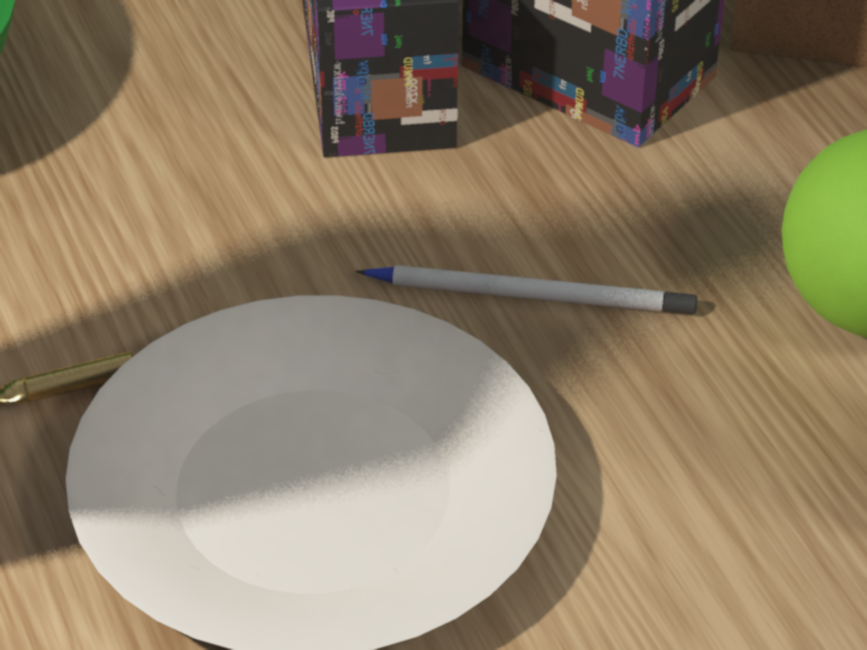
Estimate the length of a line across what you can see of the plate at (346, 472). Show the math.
Physical size ≈ 17.5 cm
Edge pixels: (67, 472), (555, 472)
Size in the image = 555 − 67 = 488 px
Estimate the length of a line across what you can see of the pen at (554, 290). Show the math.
Physical size ≈ 13.7 cm
Edge pixels: (355, 271), (696, 304)
Size in the image = √((696 − 355)² + (304 − 271)²) = 343 px
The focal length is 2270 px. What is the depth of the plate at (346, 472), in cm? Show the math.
Depth = focal length × physical size ÷ size in the image = 2270 × 17.5 ÷ 488 = 81.4 cm
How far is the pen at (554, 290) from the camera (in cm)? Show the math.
Depth = focal length × physical size ÷ size in the image = 2270 × 13.7 ÷ 343 = 90.7 cm
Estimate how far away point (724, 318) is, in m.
0.897
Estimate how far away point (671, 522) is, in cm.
81.9
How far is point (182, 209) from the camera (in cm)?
94.2
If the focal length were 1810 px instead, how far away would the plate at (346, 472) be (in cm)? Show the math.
Depth = focal length × physical size ÷ size in the image = 1810 × 17.5 ÷ 488 = 64.9 cm
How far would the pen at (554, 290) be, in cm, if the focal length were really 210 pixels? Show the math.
Depth = focal length × physical size ÷ size in the image = 210 × 13.7 ÷ 343 = 8.4 cm
